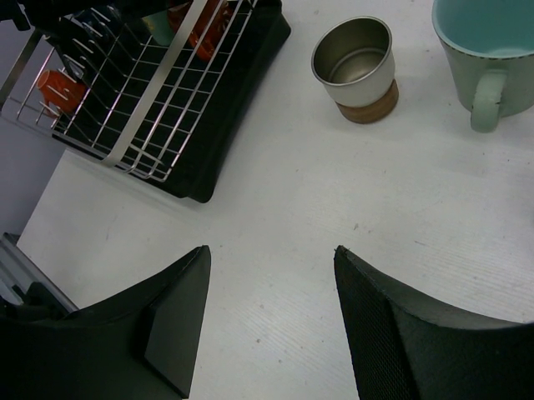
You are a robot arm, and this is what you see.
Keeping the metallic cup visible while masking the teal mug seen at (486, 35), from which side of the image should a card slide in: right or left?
Right
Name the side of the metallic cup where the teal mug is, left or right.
Right
